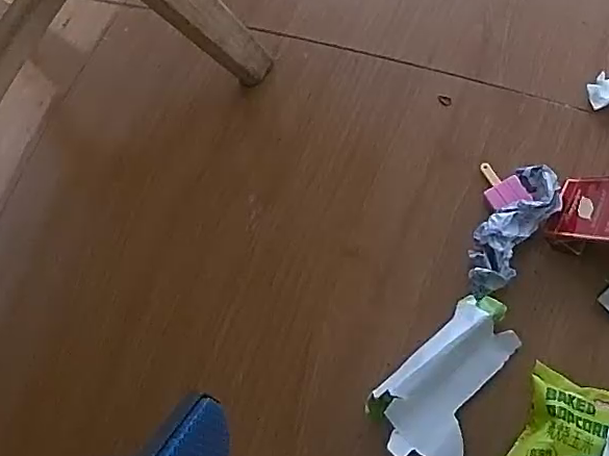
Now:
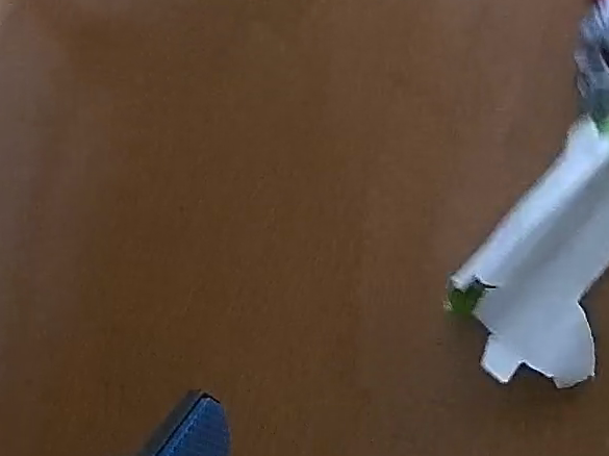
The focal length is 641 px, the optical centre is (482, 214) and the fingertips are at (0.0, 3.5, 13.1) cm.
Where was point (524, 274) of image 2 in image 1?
[419, 392]
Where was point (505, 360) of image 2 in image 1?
[402, 447]
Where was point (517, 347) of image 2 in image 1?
[412, 439]
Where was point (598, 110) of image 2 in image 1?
[478, 290]
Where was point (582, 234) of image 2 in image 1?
[460, 370]
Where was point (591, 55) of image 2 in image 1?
[479, 251]
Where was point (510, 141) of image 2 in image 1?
[420, 306]
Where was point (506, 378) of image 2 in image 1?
out of view
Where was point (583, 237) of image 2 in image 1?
[460, 372]
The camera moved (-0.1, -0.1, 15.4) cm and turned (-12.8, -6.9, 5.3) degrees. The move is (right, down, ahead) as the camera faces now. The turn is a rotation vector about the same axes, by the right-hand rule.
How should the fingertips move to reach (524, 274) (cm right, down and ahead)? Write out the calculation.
Same point in image 1: (419, 392)
Lens distortion: too large to triangulate
Depth by eye ≈ 28.4 cm
Right of the camera = (x - centre x) · depth / focal length = (524 - 482) · 28.4 / 641 = 1.9 cm
Down from the camera = (y - centre y) · depth / focal length = (274 - 214) · 28.4 / 641 = 2.7 cm
From the fingertips = (right, down, depth) - fingertips = (1.9, 2.7, 28.4) - (0.0, 3.5, 13.1) = (1.9, -0.8, 15.3) cm
Is that point where the fingertips would close? no
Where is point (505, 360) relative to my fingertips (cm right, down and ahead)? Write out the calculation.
Same point in image 1: (402, 447)
Lens distortion: too large to triangulate
Depth by eye ≈ 28.0 cm
Right of the camera = (x - centre x) · depth / focal length = (505 - 482) · 28.0 / 641 = 1.0 cm
Down from the camera = (y - centre y) · depth / focal length = (360 - 214) · 28.0 / 641 = 6.4 cm
From the fingertips = (right, down, depth) - fingertips = (1.0, 6.4, 28.0) - (0.0, 3.5, 13.1) = (1.0, 2.9, 14.9) cm
Is that point where the fingertips would close? no
